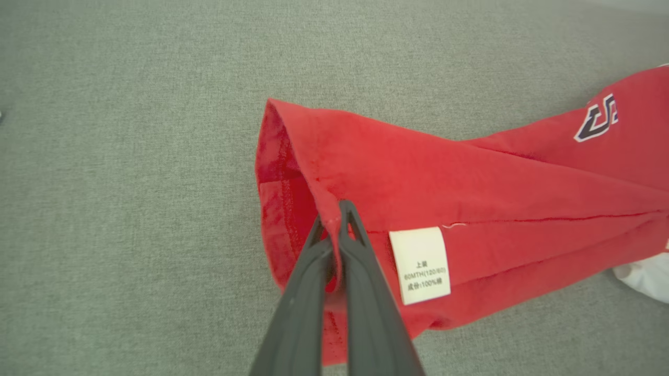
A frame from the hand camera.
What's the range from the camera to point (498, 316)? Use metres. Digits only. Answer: 0.140
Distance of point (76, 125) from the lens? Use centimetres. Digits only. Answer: 15.6
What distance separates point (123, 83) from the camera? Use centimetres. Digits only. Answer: 16.7
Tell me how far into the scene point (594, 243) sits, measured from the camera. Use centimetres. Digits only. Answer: 14.6
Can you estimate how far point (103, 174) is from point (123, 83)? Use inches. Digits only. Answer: 2.6
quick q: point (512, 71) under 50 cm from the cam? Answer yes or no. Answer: yes
